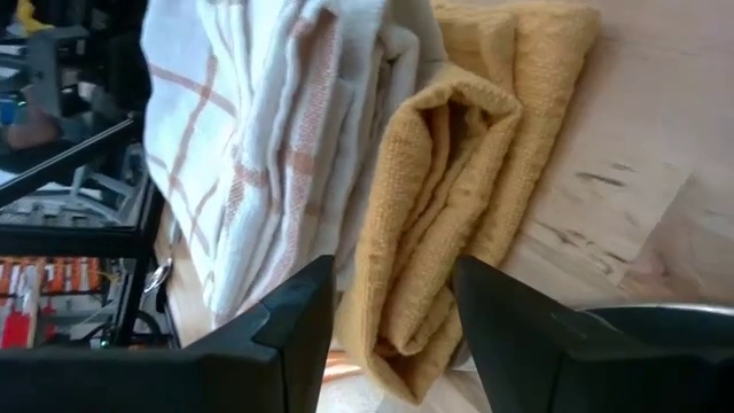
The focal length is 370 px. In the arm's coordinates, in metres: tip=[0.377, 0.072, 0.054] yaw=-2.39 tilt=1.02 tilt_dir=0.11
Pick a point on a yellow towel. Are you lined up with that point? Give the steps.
Yellow towel: at (473, 131)
Going straight down, the gripper lands at: (515, 271)
Offset right in the image ≈ 0.003 m
Offset up in the image ≈ 0.051 m
Image right, in the arm's axes = (cos(yaw), sin(yaw)) = (cos(-2.39), sin(-2.39)) = (-0.731, -0.683)
Image up, in the arm's axes = (-sin(yaw), cos(yaw)) = (0.683, -0.731)
Move = offset right × image right + offset up × image up = 0.003 × (-0.731, -0.683) + 0.051 × (0.683, -0.731) = (0.033, -0.039) m
New position = tip + move = (0.377, 0.072) + (0.033, -0.039) = (0.410, 0.033) m
Distance to move = √(0.033² + (-0.039)²) = 0.051 m
Lined up (within 0.02 m)? 0.051 ≥ 0.02, so no
